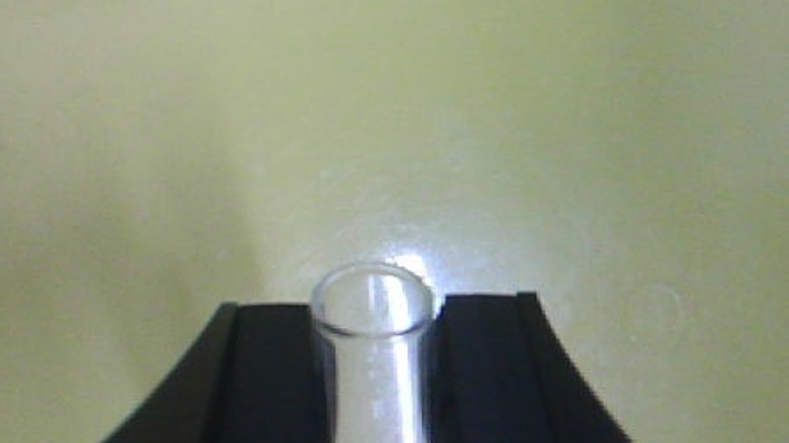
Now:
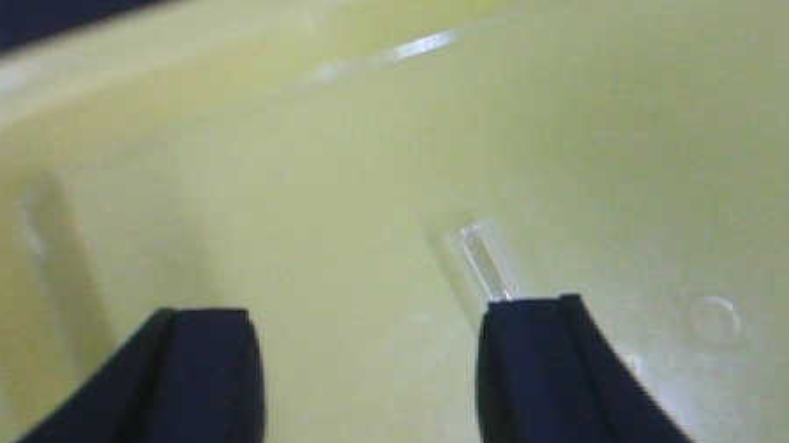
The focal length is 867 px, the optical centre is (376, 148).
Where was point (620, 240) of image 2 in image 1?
[565, 205]
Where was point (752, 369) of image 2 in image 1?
[688, 374]
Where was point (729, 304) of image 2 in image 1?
[675, 296]
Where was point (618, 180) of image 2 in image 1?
[574, 131]
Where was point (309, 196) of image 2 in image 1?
[182, 96]
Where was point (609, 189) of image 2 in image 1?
[562, 141]
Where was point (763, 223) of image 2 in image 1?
[726, 204]
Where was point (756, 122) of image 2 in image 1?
[736, 83]
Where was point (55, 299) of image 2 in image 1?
out of view
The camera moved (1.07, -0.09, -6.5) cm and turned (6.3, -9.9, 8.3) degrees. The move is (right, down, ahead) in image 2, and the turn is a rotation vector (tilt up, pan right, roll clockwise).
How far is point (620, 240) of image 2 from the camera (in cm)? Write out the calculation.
Match in image 1: (565, 205)
Lens distortion: small
Without the rotation = (565, 205) rotated by (-6.3, 9.9, -8.3) degrees = (747, 266)
Shift in x = 747 - 620 = 127 px
Pixels from centre = 747 - 376 = 371 px
Depth = (focal length * move right - pixels from centre * move ahead) / shift = (867 * 1.07 - 371 * (-6.5)) / 127 = (927.69 - (-2411.5)) / 127 = 3339.19 / 127 = 26.3 cm
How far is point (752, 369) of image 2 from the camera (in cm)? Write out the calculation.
Match in image 1: (688, 374)
Lens distortion: small
Without the rotation = (688, 374) rotated by (-6.3, 9.9, -8.3) degrees = (927, 438)
Shift in x = 927 - 752 = 175 px
Pixels from centre = 927 - 376 = 551 px
Depth = (focal length * move right - pixels from centre * move ahead) / shift = (867 * 1.07 - 551 * (-6.5)) / 175 = (927.69 - (-3581.5)) / 175 = 4509.19 / 175 = 25.8 cm
